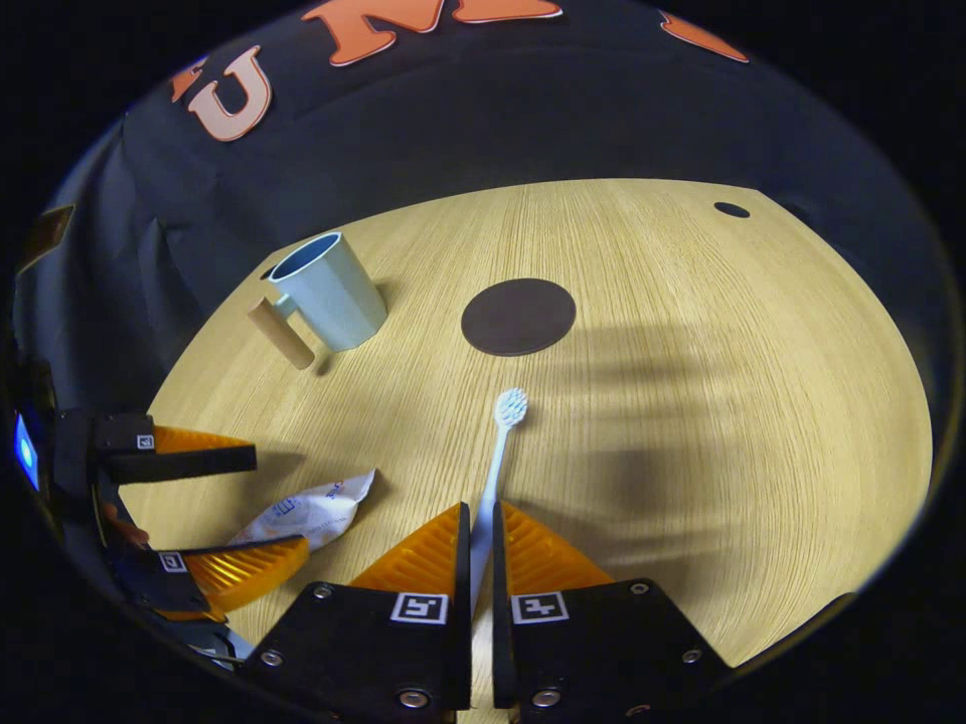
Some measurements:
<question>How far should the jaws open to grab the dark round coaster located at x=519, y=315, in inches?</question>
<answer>3.4</answer>
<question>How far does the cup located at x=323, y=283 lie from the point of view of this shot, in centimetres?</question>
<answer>21.2</answer>
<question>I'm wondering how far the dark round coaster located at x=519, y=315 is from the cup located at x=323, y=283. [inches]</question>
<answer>5.9</answer>
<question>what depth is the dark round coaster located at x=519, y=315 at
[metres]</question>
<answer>0.232</answer>
